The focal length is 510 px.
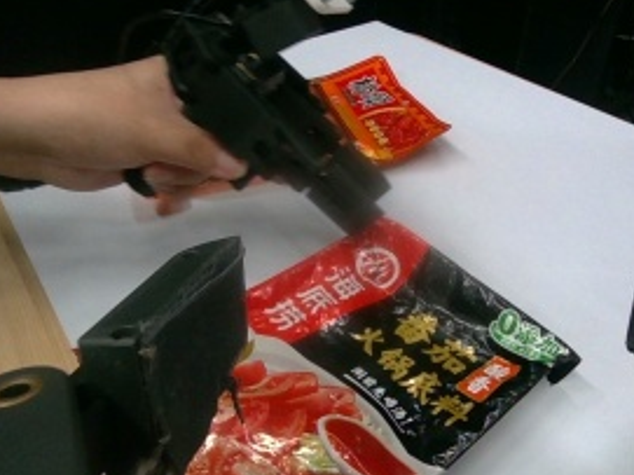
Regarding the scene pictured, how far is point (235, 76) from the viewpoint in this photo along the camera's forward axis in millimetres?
253

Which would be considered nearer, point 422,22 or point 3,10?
point 3,10

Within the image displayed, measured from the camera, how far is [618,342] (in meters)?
0.272

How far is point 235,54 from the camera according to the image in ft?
0.858

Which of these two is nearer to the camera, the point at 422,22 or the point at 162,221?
the point at 162,221

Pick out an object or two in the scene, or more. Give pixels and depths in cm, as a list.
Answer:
- packet (384, 361): 25.2 cm

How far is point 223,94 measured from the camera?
25.5cm

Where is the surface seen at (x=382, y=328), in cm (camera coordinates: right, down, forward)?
(3.6, 4.9, 26.8)

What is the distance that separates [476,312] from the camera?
26.5cm

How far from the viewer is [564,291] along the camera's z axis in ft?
1.002

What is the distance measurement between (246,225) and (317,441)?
195 millimetres

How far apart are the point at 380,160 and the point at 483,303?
0.182 metres

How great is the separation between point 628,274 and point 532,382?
14.1cm

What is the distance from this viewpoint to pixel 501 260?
331mm

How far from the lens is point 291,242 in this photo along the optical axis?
0.363m

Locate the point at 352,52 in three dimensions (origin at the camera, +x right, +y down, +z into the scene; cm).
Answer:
(4.5, -22.6, 62.4)

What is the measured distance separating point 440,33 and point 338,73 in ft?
3.879
